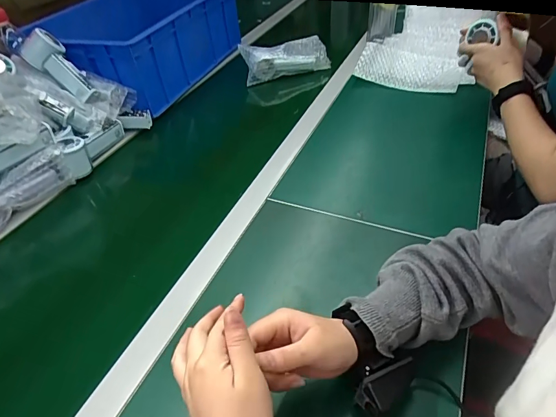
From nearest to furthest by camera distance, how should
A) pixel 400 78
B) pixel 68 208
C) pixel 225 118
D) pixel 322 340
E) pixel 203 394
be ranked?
1. pixel 203 394
2. pixel 322 340
3. pixel 68 208
4. pixel 400 78
5. pixel 225 118

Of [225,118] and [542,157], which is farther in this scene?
[225,118]

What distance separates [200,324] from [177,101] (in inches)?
26.97

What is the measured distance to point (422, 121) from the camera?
2.688ft

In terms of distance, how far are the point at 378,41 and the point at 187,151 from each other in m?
0.58

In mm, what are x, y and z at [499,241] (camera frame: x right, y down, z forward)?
(211, 32, 371)

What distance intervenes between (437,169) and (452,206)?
99 mm

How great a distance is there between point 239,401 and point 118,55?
735mm

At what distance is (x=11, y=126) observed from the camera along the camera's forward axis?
0.60m

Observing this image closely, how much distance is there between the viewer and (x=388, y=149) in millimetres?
847

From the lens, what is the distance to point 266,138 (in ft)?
3.68

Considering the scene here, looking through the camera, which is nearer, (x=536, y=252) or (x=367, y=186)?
(x=536, y=252)

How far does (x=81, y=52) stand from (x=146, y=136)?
201 mm

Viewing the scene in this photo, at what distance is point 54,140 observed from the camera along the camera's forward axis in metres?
0.66

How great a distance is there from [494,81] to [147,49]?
665 millimetres

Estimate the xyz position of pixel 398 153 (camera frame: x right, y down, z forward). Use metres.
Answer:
(0.264, -0.120, 0.854)

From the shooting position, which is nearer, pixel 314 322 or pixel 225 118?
pixel 314 322

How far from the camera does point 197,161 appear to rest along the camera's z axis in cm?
115.8

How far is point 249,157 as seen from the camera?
118.7 centimetres

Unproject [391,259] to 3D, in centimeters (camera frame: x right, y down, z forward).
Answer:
(12.5, 5.6, 42.8)

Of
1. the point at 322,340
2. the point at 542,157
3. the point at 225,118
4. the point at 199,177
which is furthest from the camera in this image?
the point at 199,177

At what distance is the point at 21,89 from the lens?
2.155ft

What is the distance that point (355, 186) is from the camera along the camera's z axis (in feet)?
2.85
